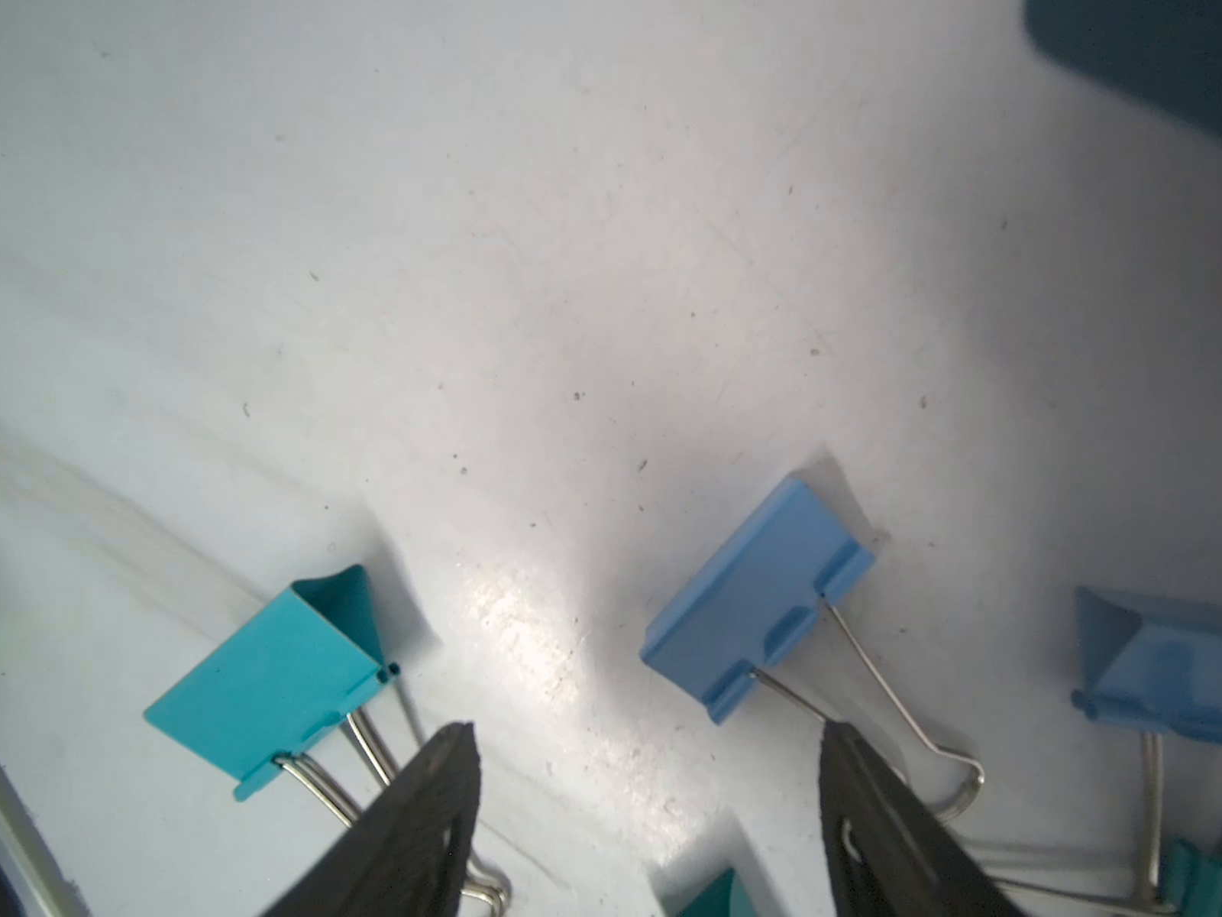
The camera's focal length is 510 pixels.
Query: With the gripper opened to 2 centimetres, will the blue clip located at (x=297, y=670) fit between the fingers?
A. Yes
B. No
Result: B
